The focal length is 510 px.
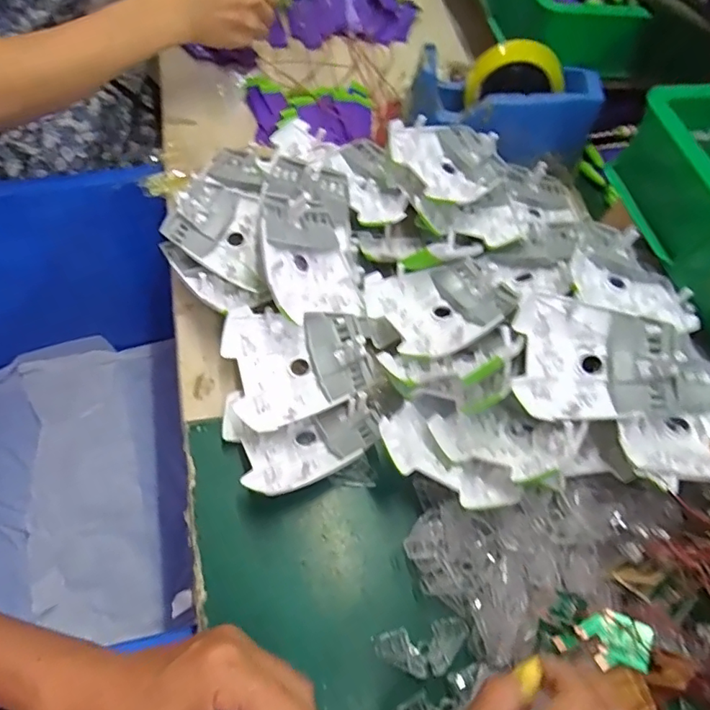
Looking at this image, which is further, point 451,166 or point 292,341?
point 451,166

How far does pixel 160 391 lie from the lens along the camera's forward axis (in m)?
0.772

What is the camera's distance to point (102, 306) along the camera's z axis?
74.9 centimetres

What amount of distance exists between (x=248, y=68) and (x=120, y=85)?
0.699ft

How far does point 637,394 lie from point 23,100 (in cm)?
54.7

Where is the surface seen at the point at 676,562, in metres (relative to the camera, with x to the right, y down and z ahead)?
(0.210, 0.136, 0.336)

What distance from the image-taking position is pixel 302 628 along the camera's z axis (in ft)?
1.160

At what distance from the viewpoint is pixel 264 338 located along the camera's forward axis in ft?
1.363

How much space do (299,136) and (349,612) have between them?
42.8cm

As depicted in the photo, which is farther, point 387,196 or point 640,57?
point 640,57

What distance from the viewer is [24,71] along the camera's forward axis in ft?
1.407

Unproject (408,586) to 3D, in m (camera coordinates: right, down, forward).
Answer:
(0.039, 0.168, 0.373)

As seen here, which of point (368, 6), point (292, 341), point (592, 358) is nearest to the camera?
point (592, 358)

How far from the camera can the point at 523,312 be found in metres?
0.389

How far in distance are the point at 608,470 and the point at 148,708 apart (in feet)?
1.038

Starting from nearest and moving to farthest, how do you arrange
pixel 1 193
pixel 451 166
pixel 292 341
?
pixel 292 341, pixel 451 166, pixel 1 193

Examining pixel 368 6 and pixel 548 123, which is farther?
pixel 368 6

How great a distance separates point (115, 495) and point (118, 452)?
2.35 inches

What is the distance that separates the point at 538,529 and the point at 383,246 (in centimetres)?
27.1

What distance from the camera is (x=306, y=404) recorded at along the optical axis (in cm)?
40.0

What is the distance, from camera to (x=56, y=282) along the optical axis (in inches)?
26.88

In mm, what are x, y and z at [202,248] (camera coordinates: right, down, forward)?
(-133, -93, 449)

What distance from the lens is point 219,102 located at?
1.862 feet
